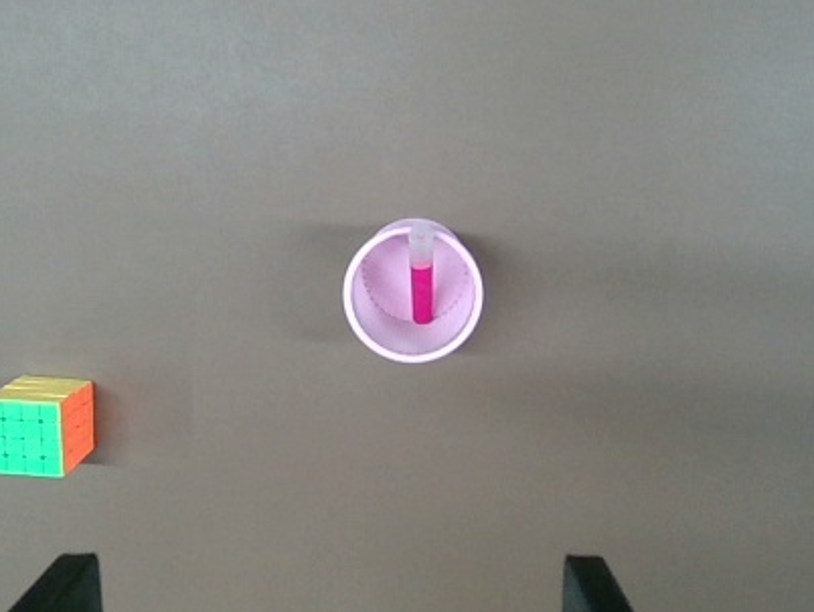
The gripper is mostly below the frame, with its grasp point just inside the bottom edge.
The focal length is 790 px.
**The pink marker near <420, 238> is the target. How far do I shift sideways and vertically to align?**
right: 3.3 cm; up: 7.7 cm

